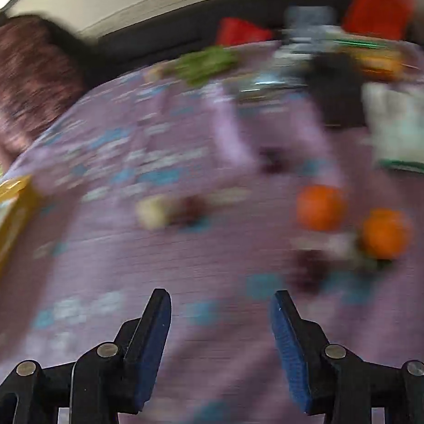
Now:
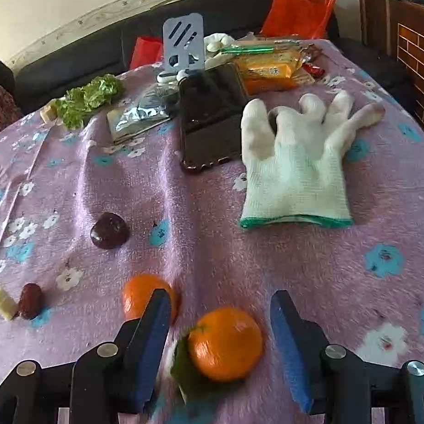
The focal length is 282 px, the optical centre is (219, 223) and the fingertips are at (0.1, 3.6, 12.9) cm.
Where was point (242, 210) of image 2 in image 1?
[374, 158]
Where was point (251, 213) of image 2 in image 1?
[388, 157]
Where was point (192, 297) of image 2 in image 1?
[352, 208]
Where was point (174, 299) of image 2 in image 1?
[341, 210]
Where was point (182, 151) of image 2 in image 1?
[323, 112]
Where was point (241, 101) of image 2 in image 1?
[358, 83]
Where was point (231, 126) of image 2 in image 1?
[356, 100]
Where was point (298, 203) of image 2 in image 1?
[418, 155]
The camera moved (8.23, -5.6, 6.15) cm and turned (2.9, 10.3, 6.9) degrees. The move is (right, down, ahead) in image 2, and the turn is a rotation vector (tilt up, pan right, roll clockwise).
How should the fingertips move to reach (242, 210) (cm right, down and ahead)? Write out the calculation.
In image 1: (374, 158)
Lens distortion: too large to triangulate
Depth: about 20.3 cm
Right of the camera = (x - centre x) * depth / focal length = (242 - 219) * 20.3 / 282 = 1.7 cm
Down from the camera = (y - centre y) * depth / focal length = (210 - 223) * 20.3 / 282 = -0.9 cm
Offset = (right, down, depth) - fingertips = (1.7, -0.9, 20.3) - (0.1, 3.6, 12.9) = (1.6, -4.5, 7.4) cm
Between the fingers? no
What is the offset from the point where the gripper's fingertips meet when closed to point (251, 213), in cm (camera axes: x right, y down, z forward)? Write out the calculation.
In image 1: (388, 157)
Lens distortion: too large to triangulate
Depth: about 17.8 cm
Right of the camera = (x - centre x) * depth / focal length = (251 - 219) * 17.8 / 282 = 2.0 cm
Down from the camera = (y - centre y) * depth / focal length = (213 - 223) * 17.8 / 282 = -0.6 cm
Offset = (right, down, depth) - fingertips = (2.0, -0.6, 17.8) - (0.1, 3.6, 12.9) = (1.9, -4.2, 4.9) cm
Between the fingers? no
